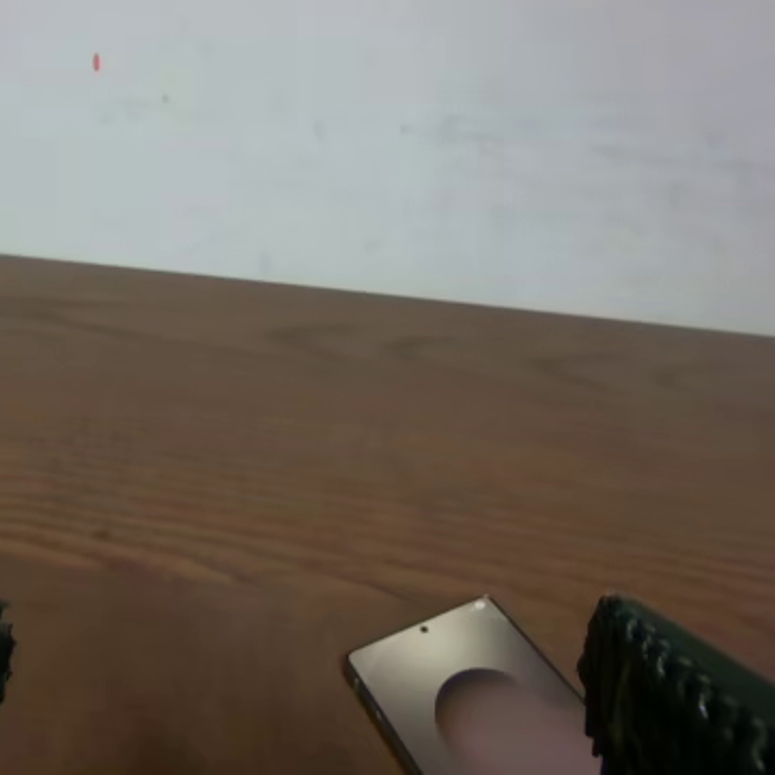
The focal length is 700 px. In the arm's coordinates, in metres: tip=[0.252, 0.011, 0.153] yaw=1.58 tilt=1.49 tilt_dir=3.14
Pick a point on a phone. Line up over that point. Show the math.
Phone: at (463, 694)
Going straight down, the gripper lands: below the image
Error right in the image: about 0.080 m
Error up in the image: about 0.109 m
Image right, in the arm's axes = (cos(yaw), sin(yaw)) = (cos(1.58), sin(1.58)) = (-0.009, 1.000)
Image up, in the arm's axes = (-sin(yaw), cos(yaw)) = (-1.000, -0.009)
Move = error right * image right + error up * image up = 0.080 * (-0.009, 1.000) + 0.109 * (-1.000, -0.009) = (-0.110, 0.079) m
Goal = tip + move = (0.252, 0.011) + (-0.110, 0.079) = (0.142, 0.090) m
Length of the move = sqrt((-0.110)^2 + 0.079^2) = 0.135 m
Lined up before moving (within 0.02 m)? 0.135 >= 0.02, so no
